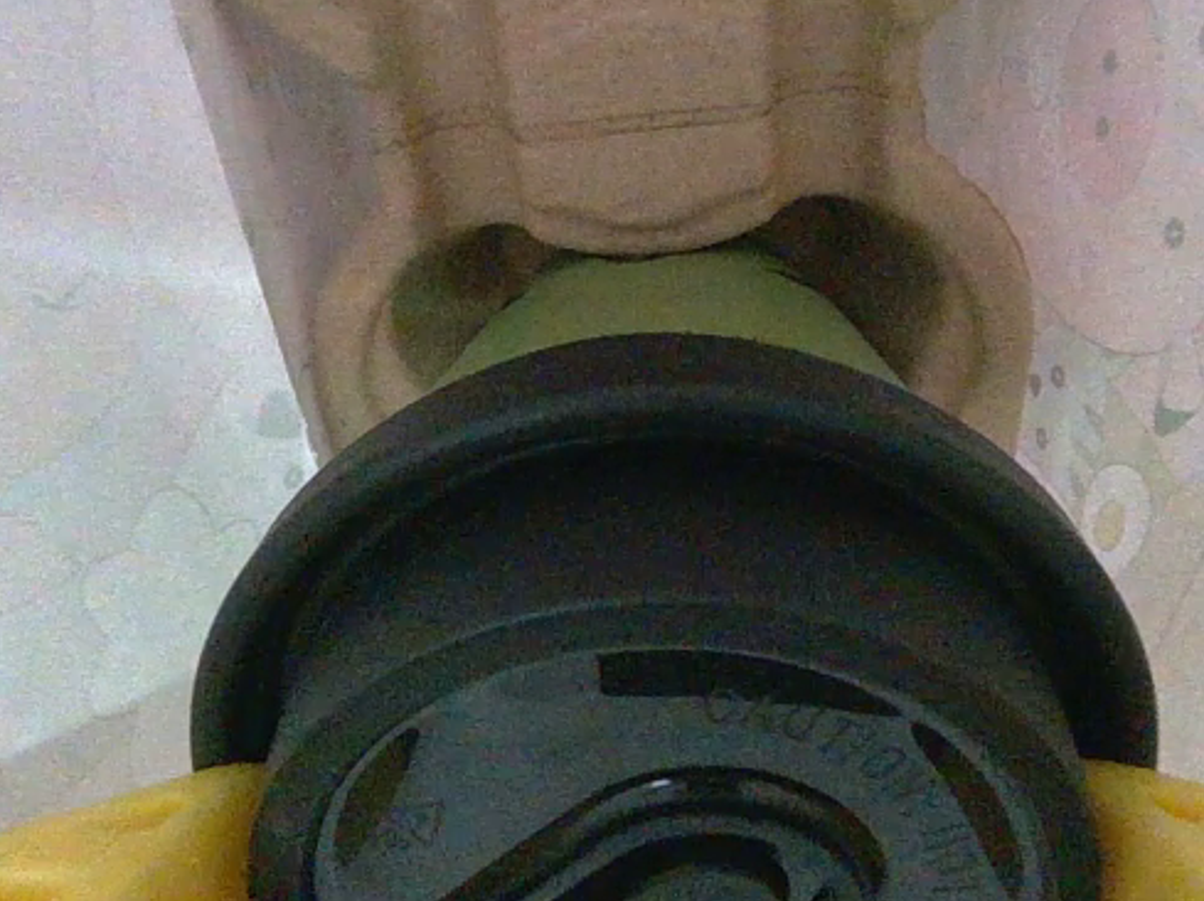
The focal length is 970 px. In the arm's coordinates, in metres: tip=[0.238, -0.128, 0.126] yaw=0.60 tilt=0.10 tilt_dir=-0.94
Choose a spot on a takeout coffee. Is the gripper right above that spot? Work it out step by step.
Takeout coffee: at (668, 724)
Where the gripper would land: (660, 811)
Error right in the image ≈ 0.001 m
Error up in the image ≈ 0.024 m
Image right, in the arm's axes = (cos(yaw), sin(yaw)) = (cos(0.60), sin(0.60)) = (0.825, 0.565)
Image up, in the arm's axes = (-sin(yaw), cos(yaw)) = (-0.565, 0.825)
Move = error right × image right + error up × image up = 0.001 × (0.825, 0.565) + 0.024 × (-0.565, 0.825) = (-0.013, 0.020) m
New position = tip + move = (0.238, -0.128) + (-0.013, 0.020) = (0.225, -0.108) m
Distance to move = √((-0.013)² + 0.020²) = 0.024 m
Lined up (within 0.02 m)? 0.024 ≥ 0.02, so no
